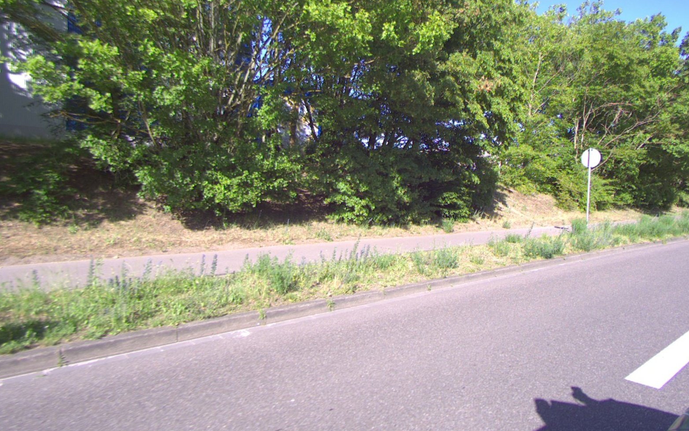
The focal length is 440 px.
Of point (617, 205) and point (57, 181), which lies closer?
point (57, 181)

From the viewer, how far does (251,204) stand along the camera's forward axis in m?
12.5

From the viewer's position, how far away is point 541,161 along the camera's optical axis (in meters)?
23.8

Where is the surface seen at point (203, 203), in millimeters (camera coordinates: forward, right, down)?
(10226, -3286, -268)

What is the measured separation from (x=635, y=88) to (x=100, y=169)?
25.4m

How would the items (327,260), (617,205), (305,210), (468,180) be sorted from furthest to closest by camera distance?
(617,205) > (468,180) > (305,210) > (327,260)

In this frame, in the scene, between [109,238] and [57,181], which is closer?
[109,238]

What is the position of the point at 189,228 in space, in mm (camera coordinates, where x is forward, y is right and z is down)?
(10208, -3618, 279)

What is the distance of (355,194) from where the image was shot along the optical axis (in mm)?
12903

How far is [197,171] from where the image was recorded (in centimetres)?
1102

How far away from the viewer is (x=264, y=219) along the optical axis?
11745 mm

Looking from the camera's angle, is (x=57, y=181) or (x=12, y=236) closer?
(x=12, y=236)

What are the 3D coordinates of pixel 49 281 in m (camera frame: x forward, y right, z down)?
(5.74, -3.83, 0.82)

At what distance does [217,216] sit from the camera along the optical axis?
36.5 feet

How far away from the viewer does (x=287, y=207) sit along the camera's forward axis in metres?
13.1

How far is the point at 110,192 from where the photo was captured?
1064cm

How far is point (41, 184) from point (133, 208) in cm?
186

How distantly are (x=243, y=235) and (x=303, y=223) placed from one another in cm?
240

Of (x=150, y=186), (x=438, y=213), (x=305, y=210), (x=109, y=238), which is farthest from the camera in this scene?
(x=438, y=213)

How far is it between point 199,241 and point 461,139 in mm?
10093

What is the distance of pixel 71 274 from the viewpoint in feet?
21.0

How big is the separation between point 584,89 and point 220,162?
23243mm

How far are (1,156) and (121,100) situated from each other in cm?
298
